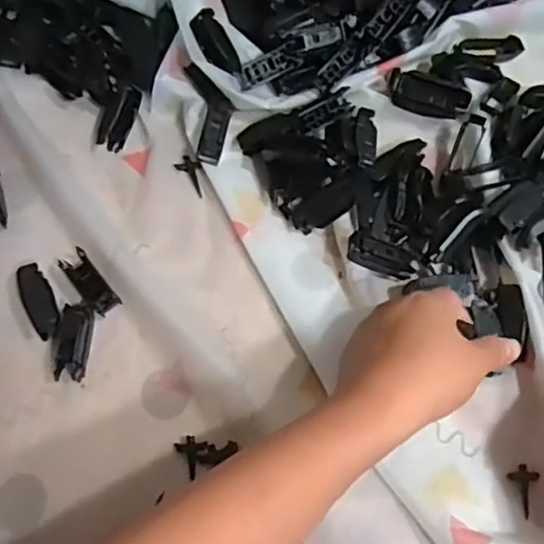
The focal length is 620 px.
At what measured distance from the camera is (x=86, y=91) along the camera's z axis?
475 millimetres

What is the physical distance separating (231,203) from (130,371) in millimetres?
131

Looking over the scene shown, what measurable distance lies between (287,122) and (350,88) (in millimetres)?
50

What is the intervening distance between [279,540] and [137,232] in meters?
0.240

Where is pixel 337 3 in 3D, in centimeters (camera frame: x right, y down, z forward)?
(5.0, -20.0, 46.6)

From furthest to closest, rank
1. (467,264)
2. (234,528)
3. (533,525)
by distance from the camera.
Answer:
1. (467,264)
2. (533,525)
3. (234,528)

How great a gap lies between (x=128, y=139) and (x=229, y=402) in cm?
20.8

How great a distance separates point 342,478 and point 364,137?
0.804 ft

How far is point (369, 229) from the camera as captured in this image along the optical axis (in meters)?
0.413

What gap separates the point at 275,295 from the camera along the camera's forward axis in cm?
41.2

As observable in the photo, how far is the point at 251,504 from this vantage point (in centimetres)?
27.5

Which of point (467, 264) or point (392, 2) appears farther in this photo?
point (392, 2)

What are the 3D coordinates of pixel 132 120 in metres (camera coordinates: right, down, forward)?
(-0.099, -0.109, 0.464)

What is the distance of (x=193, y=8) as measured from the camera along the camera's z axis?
0.450 meters

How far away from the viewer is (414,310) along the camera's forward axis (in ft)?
1.125

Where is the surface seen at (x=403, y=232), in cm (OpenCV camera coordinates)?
(9.2, -2.7, 42.4)

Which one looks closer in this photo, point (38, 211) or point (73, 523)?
point (73, 523)

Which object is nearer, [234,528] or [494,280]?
[234,528]

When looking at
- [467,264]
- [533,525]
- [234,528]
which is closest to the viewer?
[234,528]

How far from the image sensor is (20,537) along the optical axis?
0.373 metres

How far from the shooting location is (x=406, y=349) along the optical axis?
323 millimetres

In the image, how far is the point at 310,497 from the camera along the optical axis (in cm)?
28.8

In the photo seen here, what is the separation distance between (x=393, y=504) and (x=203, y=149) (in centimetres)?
26.6
